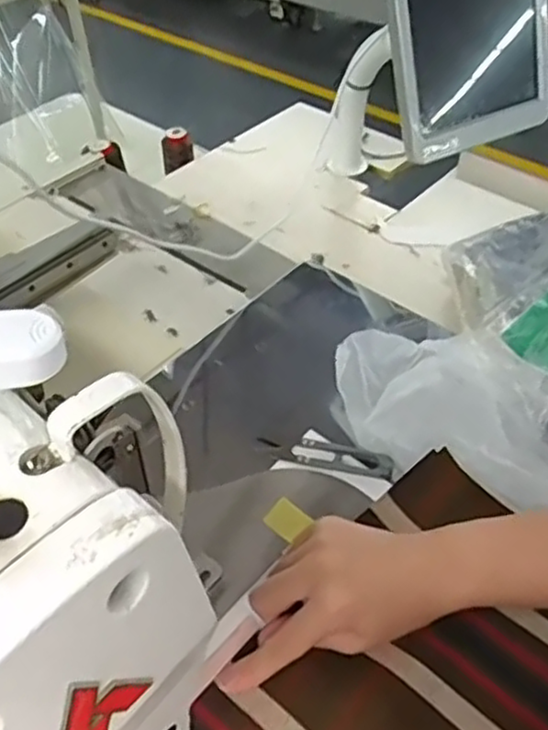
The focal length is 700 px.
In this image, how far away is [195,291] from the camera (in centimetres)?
65.5

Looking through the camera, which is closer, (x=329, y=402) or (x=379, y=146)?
(x=329, y=402)

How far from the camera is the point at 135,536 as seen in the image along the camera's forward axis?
19.3 cm

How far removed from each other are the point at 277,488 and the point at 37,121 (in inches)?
25.23

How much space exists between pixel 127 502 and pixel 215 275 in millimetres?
487

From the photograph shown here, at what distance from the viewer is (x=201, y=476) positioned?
0.56 m

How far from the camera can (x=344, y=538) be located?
42.4 cm

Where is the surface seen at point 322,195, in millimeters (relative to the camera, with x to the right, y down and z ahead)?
(54, -190, 785)

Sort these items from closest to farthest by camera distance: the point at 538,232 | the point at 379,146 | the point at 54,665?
the point at 54,665 < the point at 538,232 < the point at 379,146

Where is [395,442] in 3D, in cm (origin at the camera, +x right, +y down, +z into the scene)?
(8.8, 5.6, 51.6)

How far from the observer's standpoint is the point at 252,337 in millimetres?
596

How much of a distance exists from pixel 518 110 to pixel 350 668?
49.1cm

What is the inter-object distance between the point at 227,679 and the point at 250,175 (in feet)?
1.89

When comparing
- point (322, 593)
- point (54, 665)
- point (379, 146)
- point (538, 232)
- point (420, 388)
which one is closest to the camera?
point (54, 665)

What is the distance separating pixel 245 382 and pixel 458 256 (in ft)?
0.70

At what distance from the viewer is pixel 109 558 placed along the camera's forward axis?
187 millimetres

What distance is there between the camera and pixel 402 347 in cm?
54.3

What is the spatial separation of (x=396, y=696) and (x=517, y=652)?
7.9 centimetres

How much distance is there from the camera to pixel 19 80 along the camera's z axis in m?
0.89

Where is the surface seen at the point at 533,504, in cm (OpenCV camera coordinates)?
(17.5, 9.4, 48.3)

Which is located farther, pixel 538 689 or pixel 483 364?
pixel 483 364

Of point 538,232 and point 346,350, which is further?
point 538,232

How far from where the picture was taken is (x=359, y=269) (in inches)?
27.18
